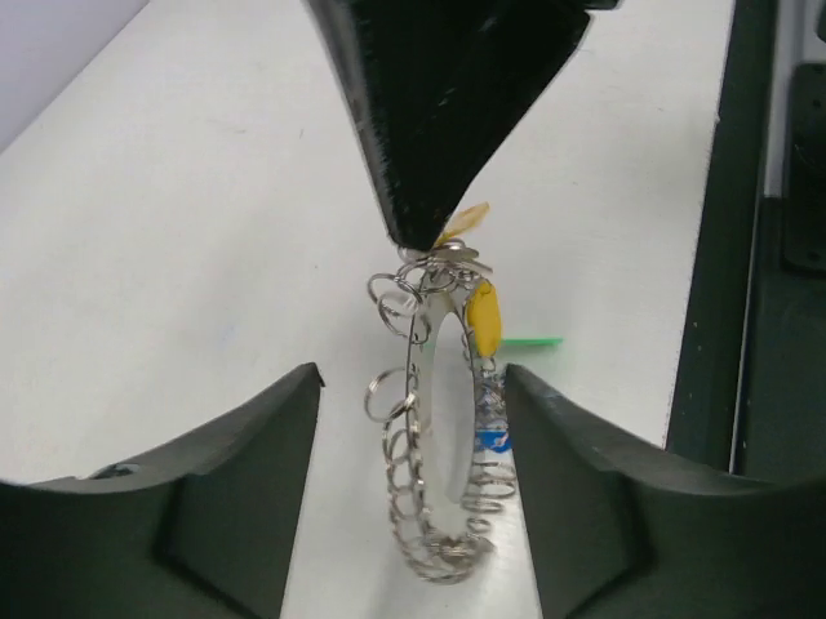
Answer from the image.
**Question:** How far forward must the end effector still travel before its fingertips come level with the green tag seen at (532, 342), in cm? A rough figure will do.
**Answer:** It's 11 centimetres.

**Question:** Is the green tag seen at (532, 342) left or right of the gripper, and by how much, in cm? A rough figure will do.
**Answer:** Probably 8 centimetres to the right.

